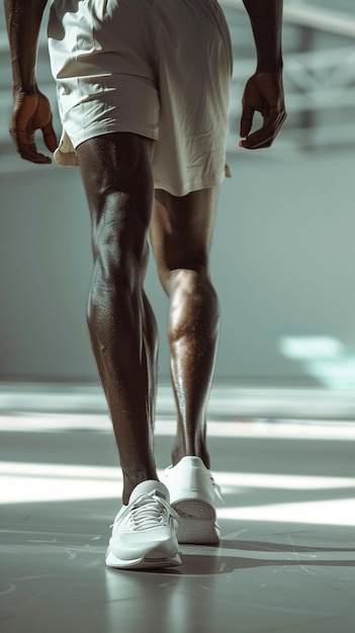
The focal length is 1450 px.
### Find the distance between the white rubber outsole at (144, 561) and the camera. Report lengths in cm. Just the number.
216.9

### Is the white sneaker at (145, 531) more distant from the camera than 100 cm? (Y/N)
Y

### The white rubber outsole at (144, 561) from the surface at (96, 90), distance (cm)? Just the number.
79.6

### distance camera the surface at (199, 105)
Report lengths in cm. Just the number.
260.9

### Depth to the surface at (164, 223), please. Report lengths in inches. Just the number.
106.8

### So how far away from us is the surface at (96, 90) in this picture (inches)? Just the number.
95.9

